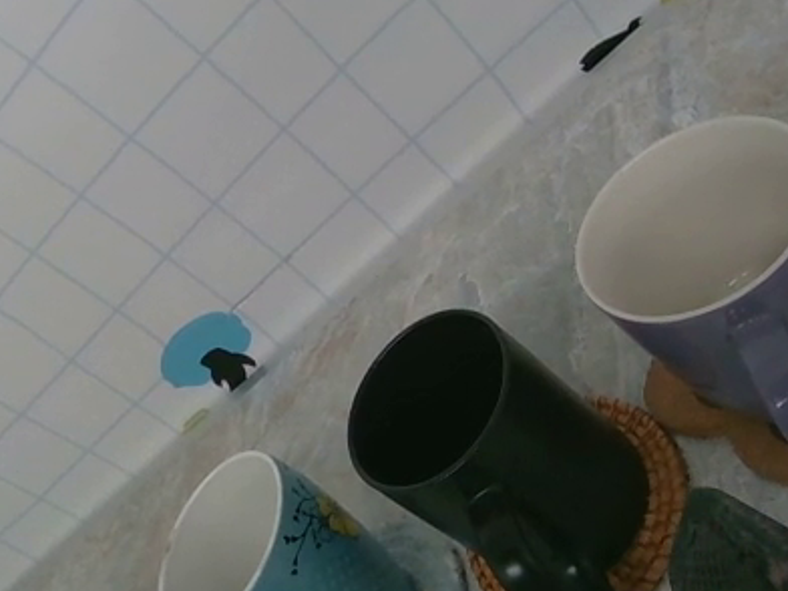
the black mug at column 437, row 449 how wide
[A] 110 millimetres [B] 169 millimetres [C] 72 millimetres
[C]
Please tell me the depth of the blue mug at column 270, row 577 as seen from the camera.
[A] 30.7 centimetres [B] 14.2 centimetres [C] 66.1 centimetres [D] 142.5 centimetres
[A]
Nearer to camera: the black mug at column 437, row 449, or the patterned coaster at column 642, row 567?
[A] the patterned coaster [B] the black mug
[A]
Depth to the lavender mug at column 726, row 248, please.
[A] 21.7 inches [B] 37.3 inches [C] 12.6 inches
[C]
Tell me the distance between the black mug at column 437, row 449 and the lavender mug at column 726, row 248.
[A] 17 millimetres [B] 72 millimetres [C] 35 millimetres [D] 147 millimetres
[D]
